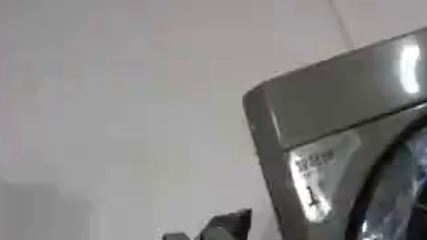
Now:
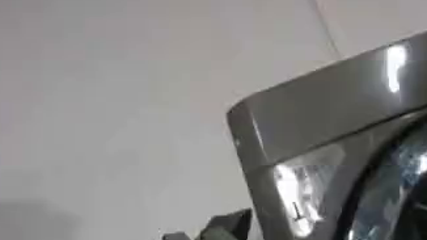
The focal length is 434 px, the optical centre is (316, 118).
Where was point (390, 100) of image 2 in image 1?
[408, 89]
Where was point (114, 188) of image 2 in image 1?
[126, 173]
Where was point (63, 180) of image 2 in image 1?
[76, 164]
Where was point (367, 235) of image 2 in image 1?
[381, 223]
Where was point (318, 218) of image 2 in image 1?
[333, 205]
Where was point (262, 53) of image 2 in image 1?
[276, 44]
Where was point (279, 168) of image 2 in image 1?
[295, 153]
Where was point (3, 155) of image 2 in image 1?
[17, 138]
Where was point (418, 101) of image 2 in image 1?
out of view
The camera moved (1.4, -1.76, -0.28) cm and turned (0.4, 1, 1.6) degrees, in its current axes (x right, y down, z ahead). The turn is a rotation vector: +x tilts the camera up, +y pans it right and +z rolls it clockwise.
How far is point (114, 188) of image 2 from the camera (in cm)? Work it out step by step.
In image 1: (126, 173)
Lens distortion: small
Without the rotation = (126, 173) rotated by (-0.4, -1, -1.6) degrees = (118, 182)
Shift in y = 182 - 188 = -6 px, too small to triangulate
Depth by eye ≈ 145.0 cm
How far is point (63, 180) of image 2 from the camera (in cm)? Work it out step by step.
In image 1: (76, 164)
Lens distortion: small
Without the rotation = (76, 164) rotated by (-0.4, -1, -1.6) degrees = (67, 174)
Shift in y = 174 - 180 = -6 px, too small to triangulate
Depth by eye ≈ 146.5 cm
